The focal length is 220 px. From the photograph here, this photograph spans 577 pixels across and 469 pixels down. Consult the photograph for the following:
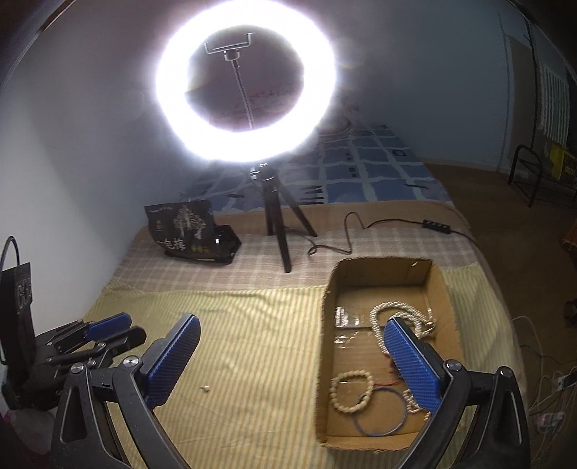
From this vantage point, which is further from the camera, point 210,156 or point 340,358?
point 210,156

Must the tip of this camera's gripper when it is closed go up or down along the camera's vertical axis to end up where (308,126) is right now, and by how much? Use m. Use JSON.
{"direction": "up", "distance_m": 0.217}

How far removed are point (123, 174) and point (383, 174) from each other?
0.884m

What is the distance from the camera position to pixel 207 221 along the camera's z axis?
1.368 ft

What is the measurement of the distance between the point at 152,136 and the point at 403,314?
3.160 ft

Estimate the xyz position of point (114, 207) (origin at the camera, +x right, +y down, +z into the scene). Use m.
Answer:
(-0.561, -0.138, 0.533)

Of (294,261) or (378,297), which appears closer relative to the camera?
(378,297)

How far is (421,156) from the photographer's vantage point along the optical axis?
1.377 metres

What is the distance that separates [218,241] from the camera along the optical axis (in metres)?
0.434

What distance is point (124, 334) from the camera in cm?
14.6

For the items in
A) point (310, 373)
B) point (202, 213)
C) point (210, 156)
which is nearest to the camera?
point (310, 373)

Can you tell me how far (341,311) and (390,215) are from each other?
286 millimetres

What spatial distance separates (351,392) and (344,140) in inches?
43.02

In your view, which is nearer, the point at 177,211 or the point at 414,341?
the point at 414,341

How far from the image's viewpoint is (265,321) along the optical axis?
35.0cm

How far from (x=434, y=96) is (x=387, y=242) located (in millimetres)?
1471

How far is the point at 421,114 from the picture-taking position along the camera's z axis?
3.791ft

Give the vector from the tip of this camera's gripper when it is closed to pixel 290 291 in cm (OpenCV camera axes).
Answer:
(0.0, 3.4, 25.2)

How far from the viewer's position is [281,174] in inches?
31.48

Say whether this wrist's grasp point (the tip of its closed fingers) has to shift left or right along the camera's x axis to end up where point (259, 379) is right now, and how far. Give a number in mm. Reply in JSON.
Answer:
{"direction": "left", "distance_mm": 45}

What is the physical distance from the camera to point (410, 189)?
1.920 ft

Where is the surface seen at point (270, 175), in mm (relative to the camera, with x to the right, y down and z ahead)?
(-34, -130, 366)

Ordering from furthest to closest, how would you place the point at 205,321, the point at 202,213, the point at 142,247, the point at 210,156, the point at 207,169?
the point at 207,169, the point at 142,247, the point at 202,213, the point at 205,321, the point at 210,156

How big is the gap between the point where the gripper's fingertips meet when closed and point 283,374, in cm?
20.4

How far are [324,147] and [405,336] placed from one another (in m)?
1.025

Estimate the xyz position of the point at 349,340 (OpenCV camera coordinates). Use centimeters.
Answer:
(8.6, 13.0, 29.5)

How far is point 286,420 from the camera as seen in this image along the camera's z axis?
9.04 inches
